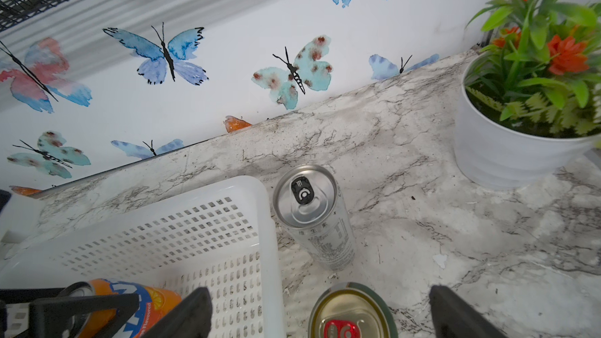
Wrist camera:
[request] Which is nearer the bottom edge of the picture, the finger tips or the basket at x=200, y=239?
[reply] the finger tips
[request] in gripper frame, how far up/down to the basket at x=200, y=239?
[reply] 0.120 m down
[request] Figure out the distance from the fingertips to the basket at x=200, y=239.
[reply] 0.258 m
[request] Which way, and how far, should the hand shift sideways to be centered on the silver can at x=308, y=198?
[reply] 0.007 m to the left
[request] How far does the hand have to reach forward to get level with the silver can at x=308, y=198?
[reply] 0.088 m
